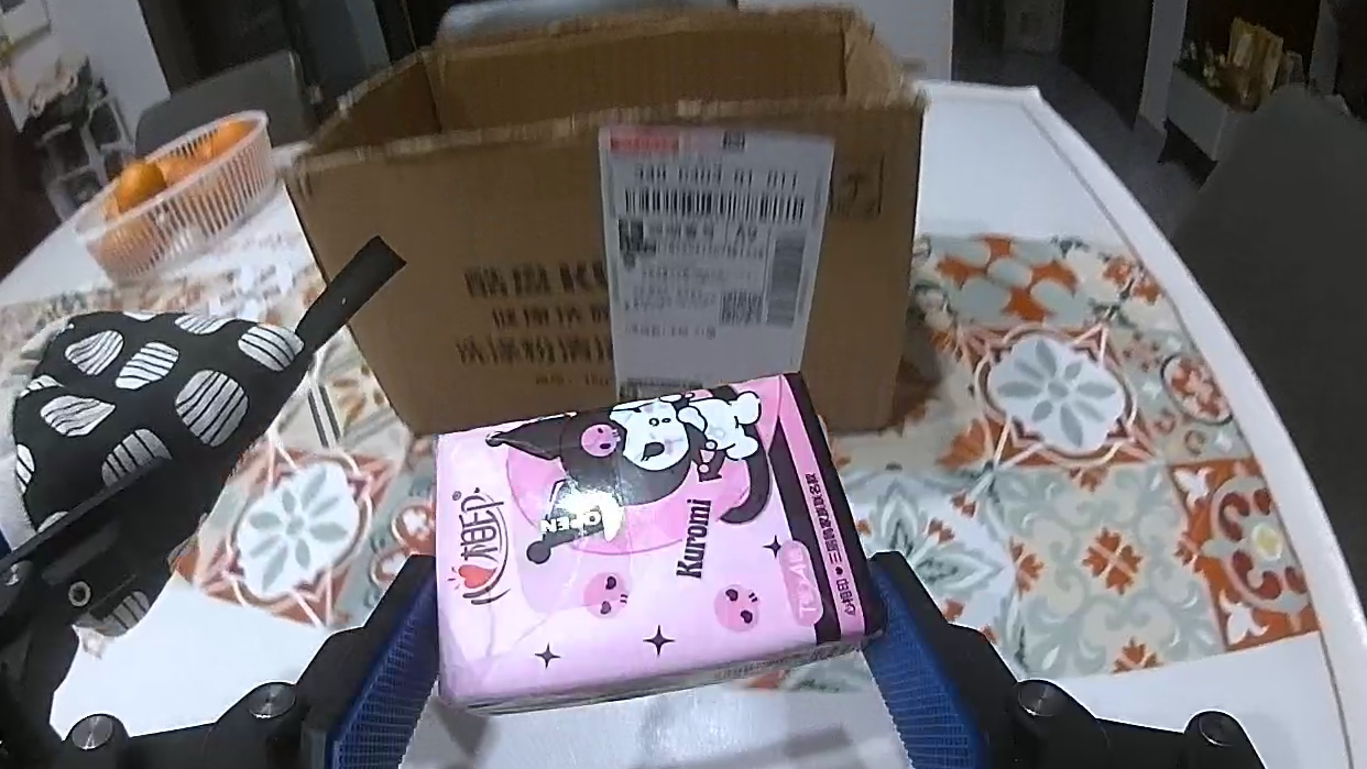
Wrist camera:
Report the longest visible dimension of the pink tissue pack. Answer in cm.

Roughly 6.6 cm.

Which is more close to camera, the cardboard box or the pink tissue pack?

The pink tissue pack.

